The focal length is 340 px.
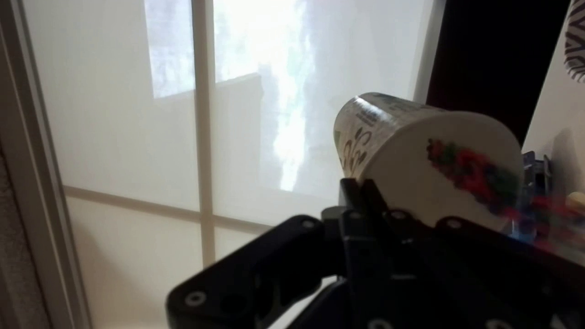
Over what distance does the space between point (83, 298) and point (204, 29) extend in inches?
79.09

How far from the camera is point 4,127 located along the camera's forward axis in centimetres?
184.7

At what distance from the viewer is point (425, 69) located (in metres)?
1.210

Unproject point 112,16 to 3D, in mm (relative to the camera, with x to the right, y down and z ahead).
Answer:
(-815, -662, 1492)

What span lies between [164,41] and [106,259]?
1.432 metres

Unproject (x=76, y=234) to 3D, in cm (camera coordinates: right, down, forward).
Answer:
(-136.4, 42.8, 209.1)

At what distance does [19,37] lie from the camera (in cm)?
164.4

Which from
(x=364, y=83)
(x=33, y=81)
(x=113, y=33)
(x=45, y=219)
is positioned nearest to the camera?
(x=364, y=83)

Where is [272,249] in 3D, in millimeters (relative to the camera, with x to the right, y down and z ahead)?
(-7, 26, 105)

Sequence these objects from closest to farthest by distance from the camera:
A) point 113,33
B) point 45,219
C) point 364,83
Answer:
point 364,83 < point 113,33 < point 45,219

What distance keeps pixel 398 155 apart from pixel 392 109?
1.46 inches

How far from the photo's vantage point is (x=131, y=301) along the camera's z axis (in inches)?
85.39

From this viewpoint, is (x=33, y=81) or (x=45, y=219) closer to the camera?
(x=33, y=81)

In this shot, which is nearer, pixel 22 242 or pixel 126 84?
pixel 126 84

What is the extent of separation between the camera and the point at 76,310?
91.08 inches

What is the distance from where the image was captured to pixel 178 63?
1.477m

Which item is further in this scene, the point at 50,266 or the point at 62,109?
the point at 50,266

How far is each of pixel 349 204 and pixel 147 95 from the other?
64.93 inches

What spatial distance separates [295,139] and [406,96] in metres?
0.483

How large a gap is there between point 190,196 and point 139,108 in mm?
497

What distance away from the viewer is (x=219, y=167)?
1.612 meters

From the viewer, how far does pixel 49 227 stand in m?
2.055

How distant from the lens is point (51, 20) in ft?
5.280
